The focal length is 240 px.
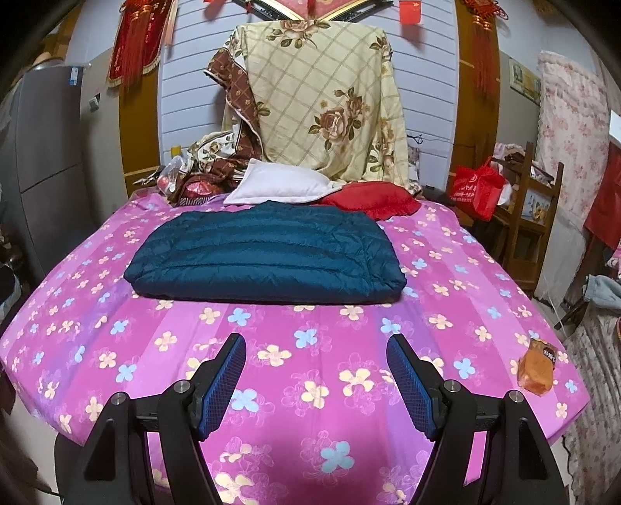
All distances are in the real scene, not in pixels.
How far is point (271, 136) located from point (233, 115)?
0.741 feet

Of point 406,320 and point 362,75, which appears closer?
point 406,320

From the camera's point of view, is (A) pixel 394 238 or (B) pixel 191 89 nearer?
(A) pixel 394 238

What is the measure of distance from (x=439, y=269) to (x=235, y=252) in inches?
18.20

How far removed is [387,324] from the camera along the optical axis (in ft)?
1.24

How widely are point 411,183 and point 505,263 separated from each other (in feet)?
2.18

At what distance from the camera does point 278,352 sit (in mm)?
325

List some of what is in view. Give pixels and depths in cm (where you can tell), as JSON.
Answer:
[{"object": "red cushion", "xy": [372, 198], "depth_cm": 78.8}, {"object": "orange packet", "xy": [537, 370]}, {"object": "white pillow", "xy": [280, 186], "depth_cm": 84.2}, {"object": "pink flowered sheet", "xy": [310, 342], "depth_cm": 34.5}]

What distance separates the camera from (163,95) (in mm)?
905

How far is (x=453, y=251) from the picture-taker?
619 mm

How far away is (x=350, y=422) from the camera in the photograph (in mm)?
242

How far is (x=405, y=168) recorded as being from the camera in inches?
38.62

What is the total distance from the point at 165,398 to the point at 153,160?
1.59 m

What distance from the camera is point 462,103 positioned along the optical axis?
0.94 meters

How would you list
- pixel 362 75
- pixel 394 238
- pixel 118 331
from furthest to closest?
pixel 362 75
pixel 394 238
pixel 118 331

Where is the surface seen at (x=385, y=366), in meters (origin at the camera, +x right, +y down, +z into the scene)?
(0.103, 0.128, 0.311)

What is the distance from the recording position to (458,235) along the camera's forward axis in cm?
70.3

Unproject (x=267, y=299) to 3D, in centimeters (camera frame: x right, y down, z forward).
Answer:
(-7.6, 4.0, 40.1)
